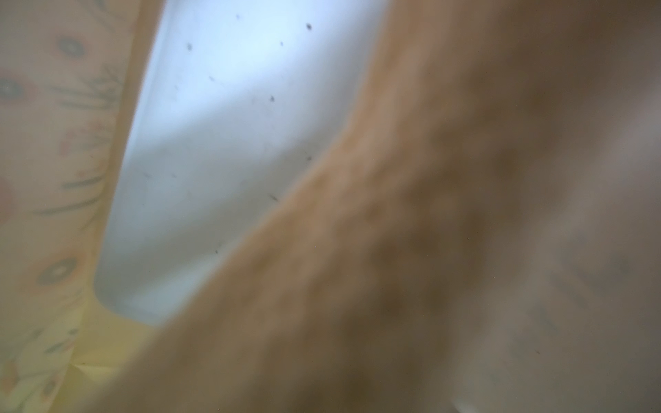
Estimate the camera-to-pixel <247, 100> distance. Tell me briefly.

That's 98 mm.

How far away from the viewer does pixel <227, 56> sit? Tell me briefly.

91 mm.

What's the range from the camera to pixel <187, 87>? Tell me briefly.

I'd say 95 mm.

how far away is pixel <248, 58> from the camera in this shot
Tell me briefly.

The camera is 92 mm from pixel <248, 58>.

